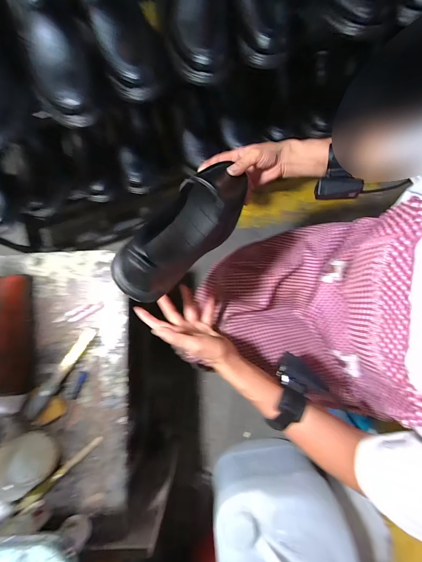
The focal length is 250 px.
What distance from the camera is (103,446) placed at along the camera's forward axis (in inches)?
19.02

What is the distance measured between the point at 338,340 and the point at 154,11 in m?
0.665

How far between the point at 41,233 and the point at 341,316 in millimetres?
936

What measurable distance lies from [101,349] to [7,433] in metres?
0.227

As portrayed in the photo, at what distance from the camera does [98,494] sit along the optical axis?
0.466 meters

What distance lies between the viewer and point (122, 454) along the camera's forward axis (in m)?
0.482

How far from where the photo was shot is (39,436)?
0.475 meters

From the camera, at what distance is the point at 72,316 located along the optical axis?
0.530 metres

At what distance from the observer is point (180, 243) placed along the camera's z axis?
36.0 cm

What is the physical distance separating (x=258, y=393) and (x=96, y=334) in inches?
14.08

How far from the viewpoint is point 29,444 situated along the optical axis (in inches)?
18.08

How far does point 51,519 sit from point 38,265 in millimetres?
479

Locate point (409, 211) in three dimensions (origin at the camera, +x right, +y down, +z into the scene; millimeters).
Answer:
(202, -70, 255)

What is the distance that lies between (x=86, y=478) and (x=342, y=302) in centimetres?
57.1

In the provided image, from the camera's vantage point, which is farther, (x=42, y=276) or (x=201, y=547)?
(x=201, y=547)

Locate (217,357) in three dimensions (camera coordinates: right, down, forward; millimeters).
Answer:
(8, 104, 338)

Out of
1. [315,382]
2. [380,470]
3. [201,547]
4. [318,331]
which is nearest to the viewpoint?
[380,470]

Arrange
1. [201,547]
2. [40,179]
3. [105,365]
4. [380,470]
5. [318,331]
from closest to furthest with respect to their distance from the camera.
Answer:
[380,470] < [318,331] < [105,365] < [40,179] < [201,547]

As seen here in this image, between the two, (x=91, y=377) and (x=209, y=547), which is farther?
(x=209, y=547)

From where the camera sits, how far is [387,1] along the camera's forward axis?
15.15 inches

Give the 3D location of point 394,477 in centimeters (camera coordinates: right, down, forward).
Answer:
(19.4, 20.9, 26.6)

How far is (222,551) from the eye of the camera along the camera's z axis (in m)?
0.530

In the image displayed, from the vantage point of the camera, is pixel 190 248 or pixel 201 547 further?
pixel 201 547
